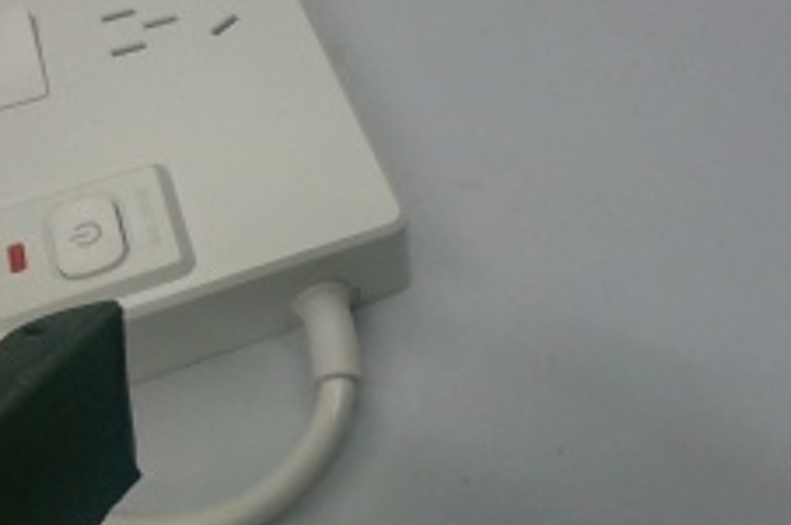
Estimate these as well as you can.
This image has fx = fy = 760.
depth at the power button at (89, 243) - 14.9 cm
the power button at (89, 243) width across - 1.3 cm
